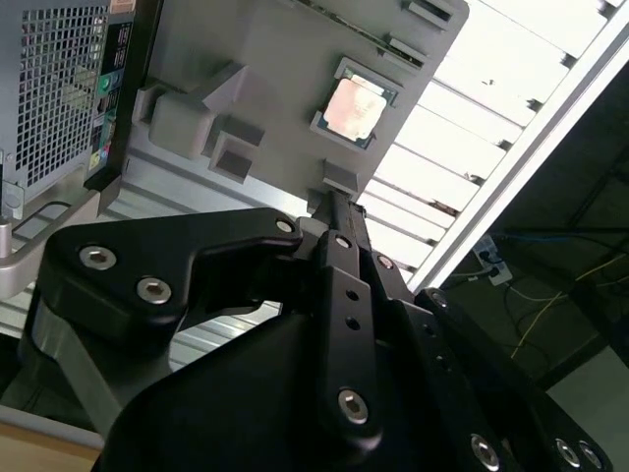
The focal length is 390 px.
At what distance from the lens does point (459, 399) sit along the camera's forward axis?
0.075 meters

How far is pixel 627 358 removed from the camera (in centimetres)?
115.8

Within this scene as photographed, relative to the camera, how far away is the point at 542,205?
122.0cm

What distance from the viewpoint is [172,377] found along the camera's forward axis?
63 mm

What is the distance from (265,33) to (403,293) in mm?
270

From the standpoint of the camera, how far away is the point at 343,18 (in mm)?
299

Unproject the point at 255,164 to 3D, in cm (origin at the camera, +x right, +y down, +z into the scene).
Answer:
(-5.5, -6.5, 36.7)

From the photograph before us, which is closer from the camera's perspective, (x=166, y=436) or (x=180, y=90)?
(x=166, y=436)

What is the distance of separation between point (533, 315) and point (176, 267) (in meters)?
1.695

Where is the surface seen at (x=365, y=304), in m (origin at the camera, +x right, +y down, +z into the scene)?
(0.012, 0.017, 0.092)

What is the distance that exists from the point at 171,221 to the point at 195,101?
0.146 meters

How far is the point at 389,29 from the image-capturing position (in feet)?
0.990

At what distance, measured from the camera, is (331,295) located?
0.088 m

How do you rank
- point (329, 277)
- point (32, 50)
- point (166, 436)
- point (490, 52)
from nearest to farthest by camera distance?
point (166, 436)
point (329, 277)
point (32, 50)
point (490, 52)

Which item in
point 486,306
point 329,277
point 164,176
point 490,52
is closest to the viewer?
point 329,277

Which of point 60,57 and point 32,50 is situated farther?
point 60,57

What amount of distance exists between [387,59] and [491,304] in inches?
54.16

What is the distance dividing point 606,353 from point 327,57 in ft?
5.957

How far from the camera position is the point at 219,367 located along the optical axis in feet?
0.221

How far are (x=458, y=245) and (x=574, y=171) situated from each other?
39.43 inches

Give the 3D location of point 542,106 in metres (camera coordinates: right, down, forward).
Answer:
(0.199, -0.111, 0.335)

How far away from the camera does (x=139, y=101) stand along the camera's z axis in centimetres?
30.2
